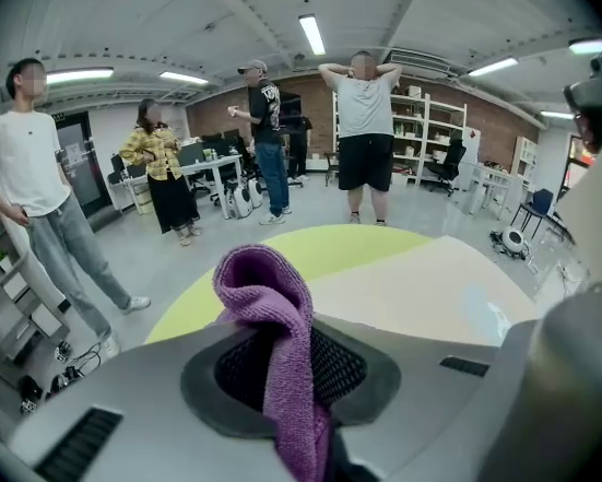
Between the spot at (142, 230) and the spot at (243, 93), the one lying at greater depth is the spot at (243, 93).
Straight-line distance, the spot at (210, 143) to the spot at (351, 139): 2.39 m.
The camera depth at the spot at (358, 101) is 1.00 m.
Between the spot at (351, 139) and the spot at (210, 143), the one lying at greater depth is the spot at (210, 143).
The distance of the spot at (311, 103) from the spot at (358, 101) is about 3.16 m.
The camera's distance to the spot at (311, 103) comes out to 3.23 m.
